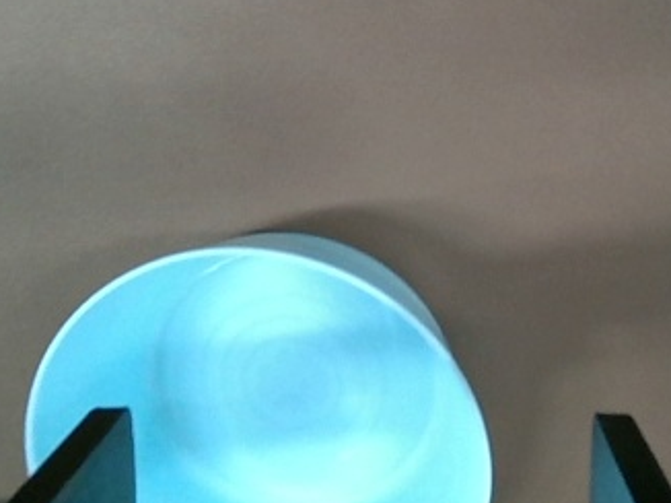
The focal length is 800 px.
The separation between the fingertips and the blue bowl at (315, 452) measures 3.6 inches.
